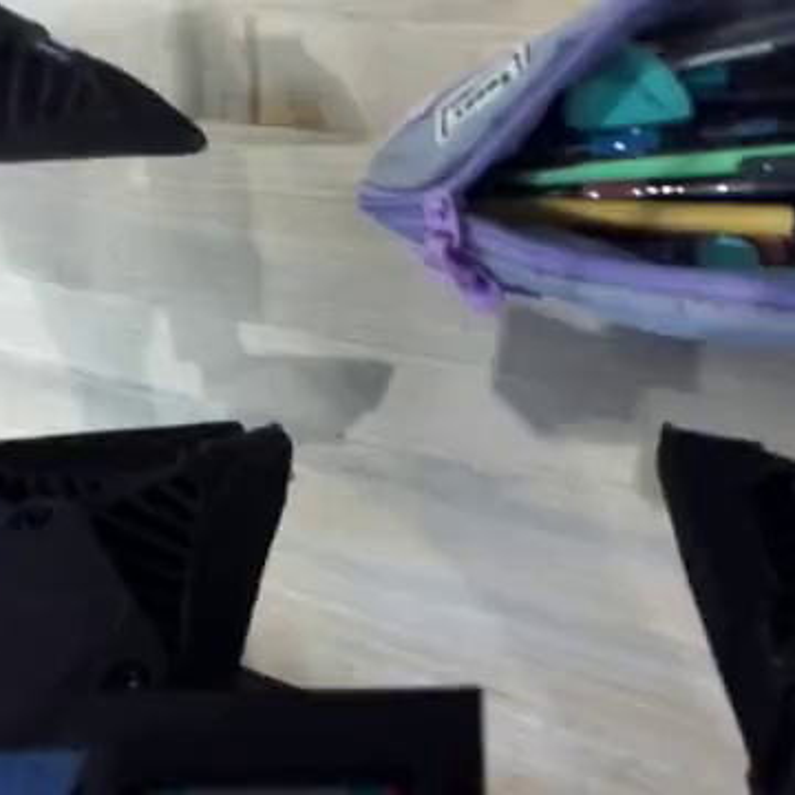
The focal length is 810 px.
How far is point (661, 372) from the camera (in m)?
0.321
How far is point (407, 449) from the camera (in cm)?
37.6
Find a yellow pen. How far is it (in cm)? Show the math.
Pixel: (670, 217)
Endpoints: (535, 214), (793, 222)
Span in the image = √((793 − 535)² + (222 − 214)²) = 258 px
True span ≈ 8.5 cm
Depth = focal length × true span / span in the image = 810 × 8.5 / 258 = 26.7 cm
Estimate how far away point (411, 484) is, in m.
0.380
